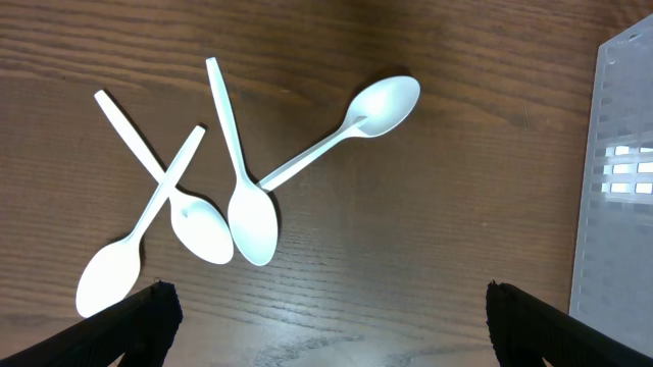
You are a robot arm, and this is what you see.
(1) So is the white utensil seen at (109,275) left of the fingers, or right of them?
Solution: Left
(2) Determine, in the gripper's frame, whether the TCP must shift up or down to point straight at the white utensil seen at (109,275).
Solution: Down
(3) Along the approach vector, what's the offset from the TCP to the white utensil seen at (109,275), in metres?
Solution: Around 0.127 m
